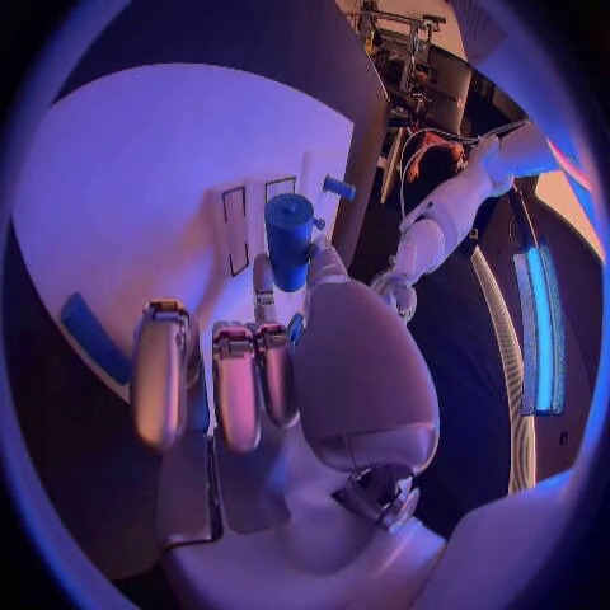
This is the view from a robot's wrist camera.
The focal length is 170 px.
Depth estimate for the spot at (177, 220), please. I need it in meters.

That's 0.082 m.

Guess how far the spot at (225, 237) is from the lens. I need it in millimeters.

It's roughly 115 mm from the lens.

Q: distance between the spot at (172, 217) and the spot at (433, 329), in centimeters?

About 170.0 cm apart.

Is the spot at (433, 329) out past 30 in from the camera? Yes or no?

yes

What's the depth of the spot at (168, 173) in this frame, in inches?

It's 2.6 in away.

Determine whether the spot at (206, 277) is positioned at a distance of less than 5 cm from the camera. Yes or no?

no

